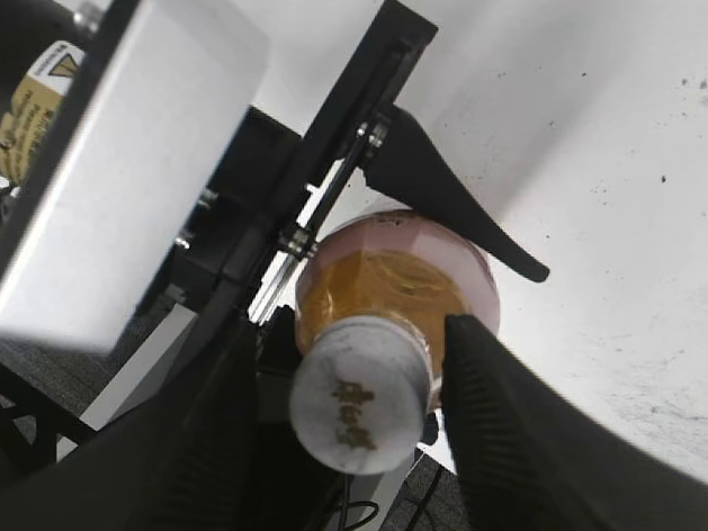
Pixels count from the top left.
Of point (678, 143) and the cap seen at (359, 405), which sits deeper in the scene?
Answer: point (678, 143)
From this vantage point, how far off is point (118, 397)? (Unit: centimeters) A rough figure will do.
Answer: 63
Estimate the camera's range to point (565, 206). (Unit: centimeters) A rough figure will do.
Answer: 31
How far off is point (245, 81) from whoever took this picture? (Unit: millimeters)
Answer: 95
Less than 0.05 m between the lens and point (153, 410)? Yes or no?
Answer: No.
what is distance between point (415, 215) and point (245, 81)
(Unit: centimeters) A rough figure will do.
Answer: 9
